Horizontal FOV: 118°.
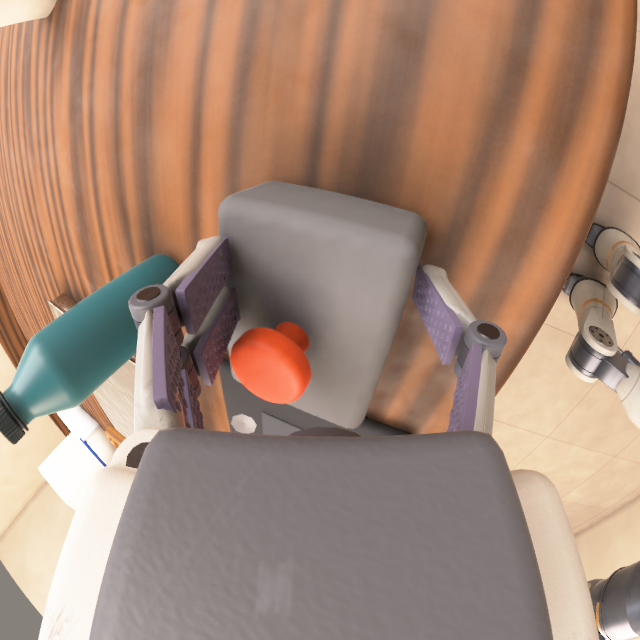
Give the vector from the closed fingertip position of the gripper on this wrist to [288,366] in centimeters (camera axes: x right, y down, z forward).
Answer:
(-1.4, 2.9, -1.6)

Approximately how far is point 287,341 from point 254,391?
0.032 m

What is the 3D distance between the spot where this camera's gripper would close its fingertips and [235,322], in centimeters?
4.7

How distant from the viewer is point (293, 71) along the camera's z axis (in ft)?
0.395

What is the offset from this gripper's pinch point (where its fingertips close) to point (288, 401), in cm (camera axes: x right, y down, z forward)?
(-1.5, 4.6, -0.3)

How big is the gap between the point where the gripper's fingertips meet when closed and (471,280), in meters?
0.079

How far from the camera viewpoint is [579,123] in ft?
0.271

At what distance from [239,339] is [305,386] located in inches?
1.30

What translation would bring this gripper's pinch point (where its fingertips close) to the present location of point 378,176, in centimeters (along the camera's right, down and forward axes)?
(2.6, -5.8, 0.6)

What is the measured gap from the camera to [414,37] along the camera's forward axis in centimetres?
9.2

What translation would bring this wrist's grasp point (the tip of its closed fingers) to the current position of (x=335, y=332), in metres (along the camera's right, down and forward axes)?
(0.005, 0.017, 0.003)

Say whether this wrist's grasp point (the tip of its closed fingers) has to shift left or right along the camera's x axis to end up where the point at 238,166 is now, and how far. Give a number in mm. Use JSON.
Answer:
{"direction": "left", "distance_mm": 49}

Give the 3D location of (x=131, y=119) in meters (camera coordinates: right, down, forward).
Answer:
(-0.140, -0.149, 0.167)

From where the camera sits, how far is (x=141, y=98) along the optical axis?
0.508ft

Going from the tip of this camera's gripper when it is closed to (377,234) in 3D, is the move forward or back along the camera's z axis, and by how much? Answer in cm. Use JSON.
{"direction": "back", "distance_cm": 2.5}

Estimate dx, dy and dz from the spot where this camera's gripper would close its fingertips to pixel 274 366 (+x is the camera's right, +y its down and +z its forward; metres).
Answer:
(-0.019, 0.029, -0.014)

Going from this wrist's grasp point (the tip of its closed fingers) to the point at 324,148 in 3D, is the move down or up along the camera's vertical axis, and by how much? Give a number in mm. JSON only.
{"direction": "up", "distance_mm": 74}

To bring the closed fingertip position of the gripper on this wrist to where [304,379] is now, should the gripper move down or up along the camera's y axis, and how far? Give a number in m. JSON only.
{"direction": "down", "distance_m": 0.035}

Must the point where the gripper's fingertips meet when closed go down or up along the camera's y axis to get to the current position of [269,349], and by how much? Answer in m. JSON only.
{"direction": "down", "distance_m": 0.022}

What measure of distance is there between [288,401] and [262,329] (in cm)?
3.3
